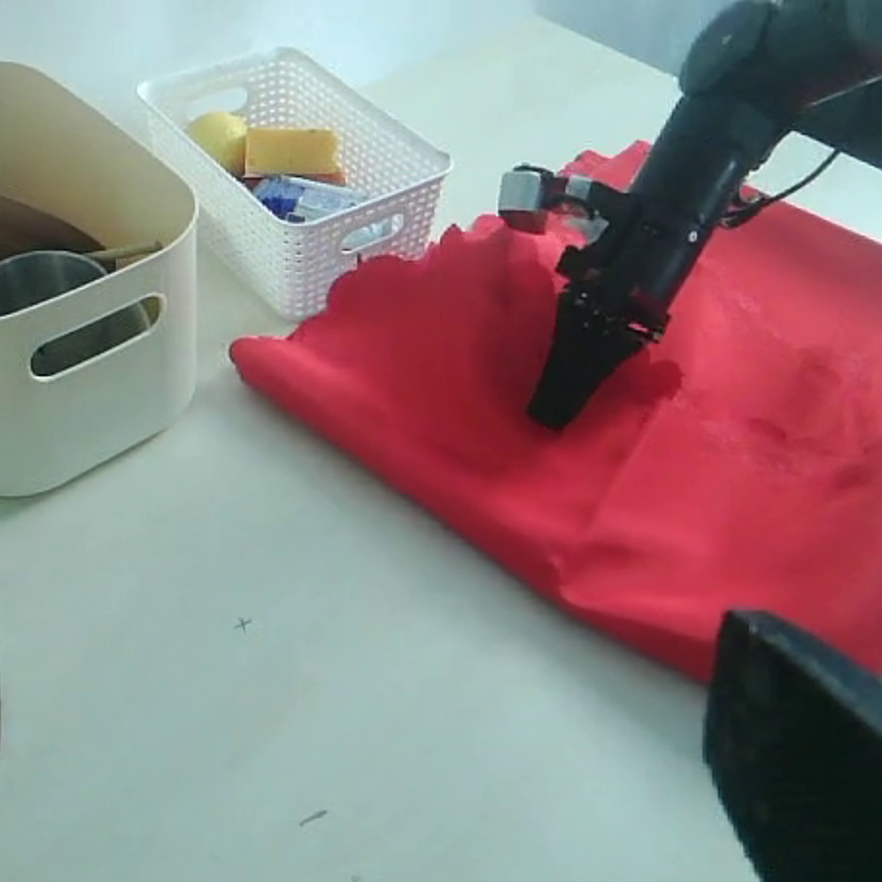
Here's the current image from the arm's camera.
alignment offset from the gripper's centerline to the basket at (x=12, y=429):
left: 18 cm, then down: 11 cm
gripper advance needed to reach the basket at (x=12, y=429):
36 cm
